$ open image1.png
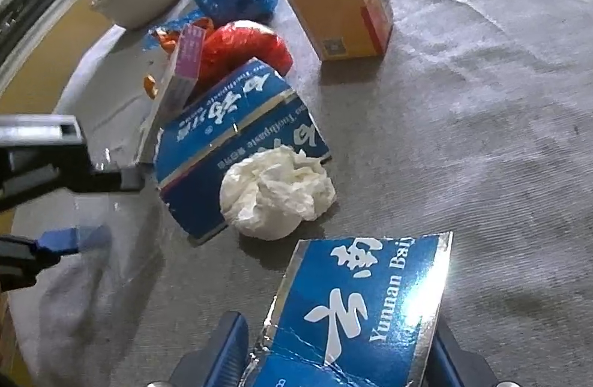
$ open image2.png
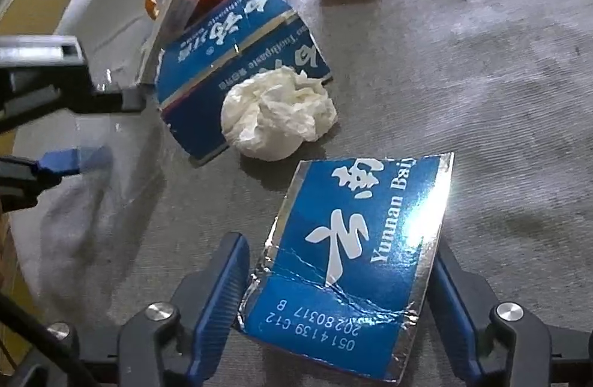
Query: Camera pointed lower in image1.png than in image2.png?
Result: no
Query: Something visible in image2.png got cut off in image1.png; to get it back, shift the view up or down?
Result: down
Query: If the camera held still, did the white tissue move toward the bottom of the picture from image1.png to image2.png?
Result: no
